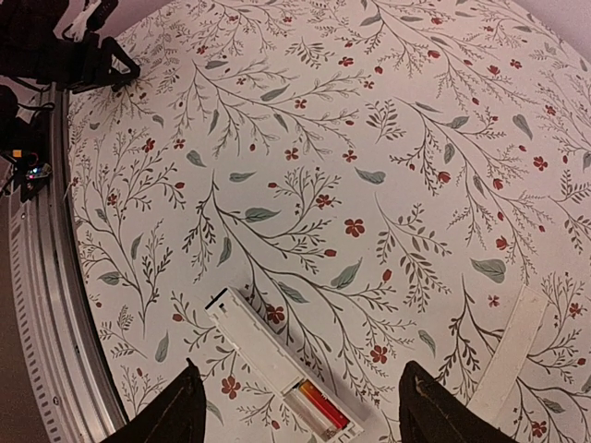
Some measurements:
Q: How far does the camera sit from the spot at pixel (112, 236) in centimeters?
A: 30 cm
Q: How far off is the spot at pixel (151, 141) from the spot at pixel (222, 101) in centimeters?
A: 10 cm
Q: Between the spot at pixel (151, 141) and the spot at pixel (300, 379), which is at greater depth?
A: The spot at pixel (151, 141)
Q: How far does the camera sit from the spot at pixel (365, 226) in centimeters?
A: 26 cm
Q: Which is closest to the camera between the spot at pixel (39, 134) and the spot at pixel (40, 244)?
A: The spot at pixel (40, 244)
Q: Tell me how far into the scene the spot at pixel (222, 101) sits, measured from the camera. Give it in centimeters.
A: 34 cm
